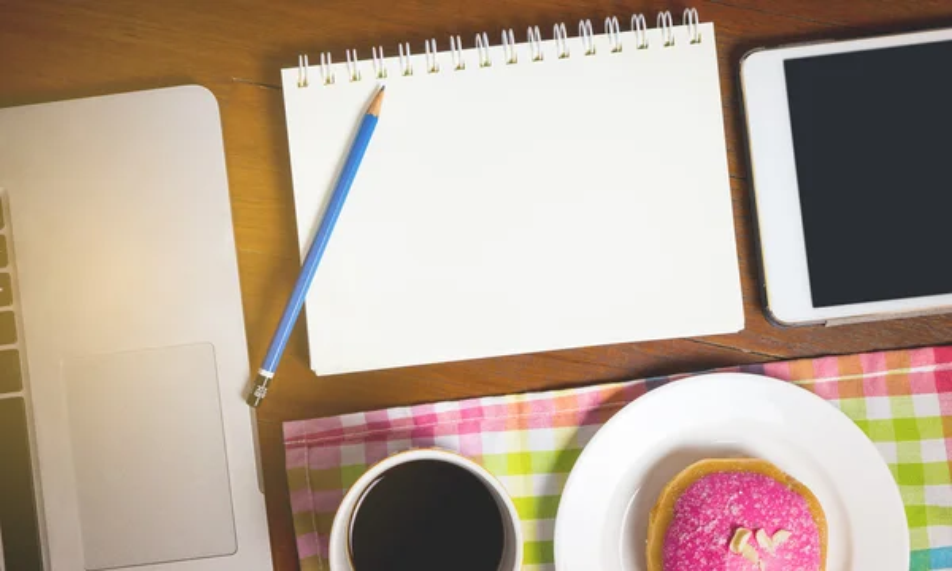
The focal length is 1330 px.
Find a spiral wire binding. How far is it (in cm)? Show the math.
Location: (506, 46)
Edge pixels: (297, 75), (700, 24)
Size in pixels = sqrt((700 - 297)**2 + (75 - 24)**2) = 406 px
Real size ~ 20.2 cm
Distance from the camera = focal length * real size / size in pixels = 1330 * 20.2 / 406 = 66.2 cm
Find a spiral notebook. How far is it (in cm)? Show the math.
Location: (518, 194)
Edge pixels: (299, 226), (724, 165)
Size in pixels = sqrt((724 - 299)**2 + (226 - 165)**2) = 429 px
Real size ~ 21.3 cm
Distance from the camera = focal length * real size / size in pixels = 1330 * 21.3 / 429 = 66.0 cm
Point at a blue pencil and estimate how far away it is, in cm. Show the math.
Location: (314, 252)
Edge pixels: (251, 405), (381, 88)
Size in pixels = sqrt((381 - 251)**2 + (405 - 88)**2) = 343 px
Real size ~ 16.8 cm
Distance from the camera = focal length * real size / size in pixels = 1330 * 16.8 / 343 = 65.1 cm
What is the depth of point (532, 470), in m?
0.671
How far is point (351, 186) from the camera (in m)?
0.659
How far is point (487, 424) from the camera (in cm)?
67.1
